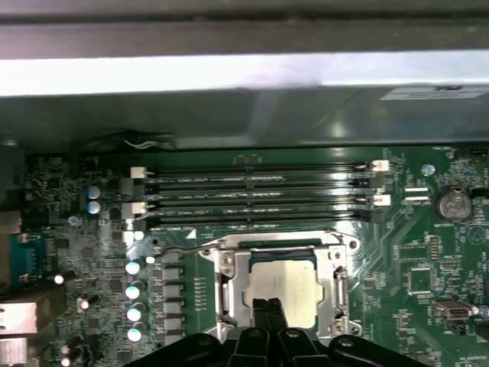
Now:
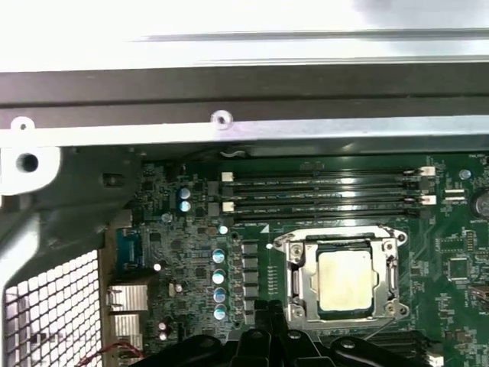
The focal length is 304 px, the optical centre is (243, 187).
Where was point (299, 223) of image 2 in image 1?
[232, 227]
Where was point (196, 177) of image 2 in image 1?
[111, 173]
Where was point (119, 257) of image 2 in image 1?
[13, 268]
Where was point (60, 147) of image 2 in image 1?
out of view
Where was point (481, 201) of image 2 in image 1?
[447, 201]
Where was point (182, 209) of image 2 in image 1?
[90, 210]
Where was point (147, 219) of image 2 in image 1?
[53, 223]
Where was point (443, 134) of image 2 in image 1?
[269, 87]
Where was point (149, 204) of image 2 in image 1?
[55, 205]
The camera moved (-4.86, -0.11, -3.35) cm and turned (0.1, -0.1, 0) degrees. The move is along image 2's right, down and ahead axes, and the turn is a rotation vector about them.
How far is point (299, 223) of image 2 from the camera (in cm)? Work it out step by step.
Match in image 1: (232, 227)
Lens distortion: small
Without the rotation = (232, 227) rotated by (-0.1, 0.1, 0) degrees = (233, 228)
Parallax in x = 233 - 299 = -66 px
Pixels from centre = 233 - 243 = -10 px
Depth = (focal length * move right - pixels from centre * move ahead) / parallax = (304 * (-4.86) - (-10) * (-3.35)) / (-66) = (-1477.44 - 33.5) / (-66) = -1510.94 / (-66) = 22.9 cm
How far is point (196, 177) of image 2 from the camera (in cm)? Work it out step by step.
Match in image 1: (111, 173)
Lens distortion: small
Without the rotation = (111, 173) rotated by (-0.1, 0.1, 0) degrees = (112, 174)
Parallax in x = 112 - 196 = -84 px
Pixels from centre = 112 - 243 = -131 px
Depth = (focal length * move right - pixels from centre * move ahead) / parallax = (304 * (-4.86) - (-131) * (-3.35)) / (-84) = (-1477.44 - 438.85) / (-84) = -1916.29 / (-84) = 22.8 cm
